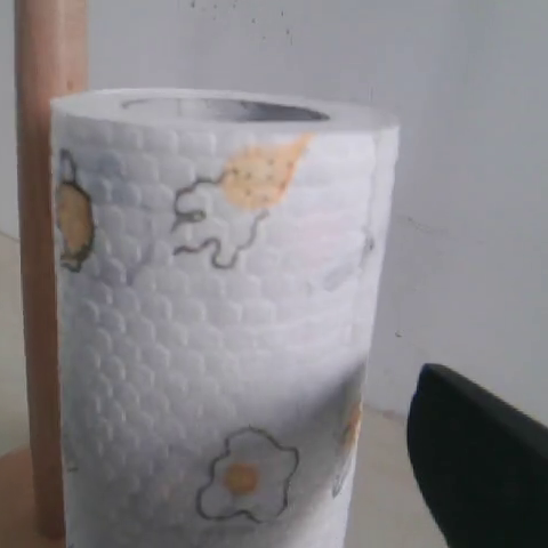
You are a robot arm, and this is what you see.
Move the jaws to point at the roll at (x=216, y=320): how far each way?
right: 0.5cm, up: 2.3cm
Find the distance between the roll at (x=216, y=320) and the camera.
around 10.3cm
